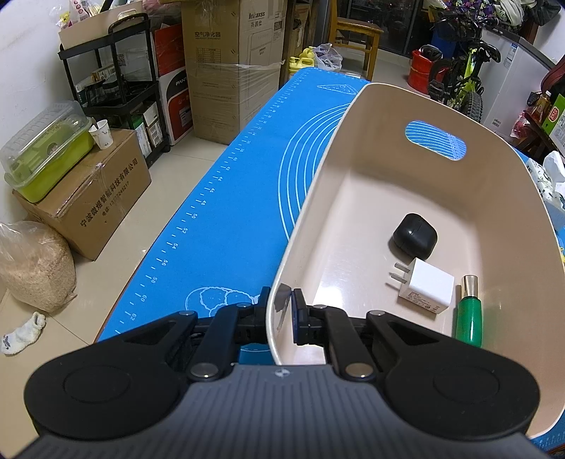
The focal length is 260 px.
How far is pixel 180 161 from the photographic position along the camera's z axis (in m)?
0.963

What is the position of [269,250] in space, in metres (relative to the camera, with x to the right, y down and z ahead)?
(-0.013, 0.017, 0.239)

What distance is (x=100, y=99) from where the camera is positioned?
2.257ft

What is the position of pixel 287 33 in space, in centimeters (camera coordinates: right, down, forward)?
(1.9, -90.2, 95.4)

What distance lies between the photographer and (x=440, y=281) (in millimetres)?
202

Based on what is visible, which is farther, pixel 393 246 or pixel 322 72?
pixel 322 72

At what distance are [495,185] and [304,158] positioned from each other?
0.242 metres

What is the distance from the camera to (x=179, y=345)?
2.77 inches

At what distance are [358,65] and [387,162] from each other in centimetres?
209.6

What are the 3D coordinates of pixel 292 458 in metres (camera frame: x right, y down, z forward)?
(0.001, 0.038, 0.032)

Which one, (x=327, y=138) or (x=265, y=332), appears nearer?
(x=265, y=332)

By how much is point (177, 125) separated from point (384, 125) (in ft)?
3.177

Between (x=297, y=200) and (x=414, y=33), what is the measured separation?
3092 millimetres

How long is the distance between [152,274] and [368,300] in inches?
7.58

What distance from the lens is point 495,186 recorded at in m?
0.229

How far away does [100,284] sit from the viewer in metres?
0.640

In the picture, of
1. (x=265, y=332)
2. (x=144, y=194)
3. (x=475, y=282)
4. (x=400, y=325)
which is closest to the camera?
(x=400, y=325)

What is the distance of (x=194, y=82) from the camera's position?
843 mm

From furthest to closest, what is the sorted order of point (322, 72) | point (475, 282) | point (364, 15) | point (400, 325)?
point (364, 15) > point (322, 72) > point (475, 282) > point (400, 325)

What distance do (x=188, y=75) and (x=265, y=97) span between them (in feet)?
1.096

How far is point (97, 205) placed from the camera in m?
0.641

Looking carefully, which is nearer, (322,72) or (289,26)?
(322,72)

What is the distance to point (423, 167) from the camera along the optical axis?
0.928 feet
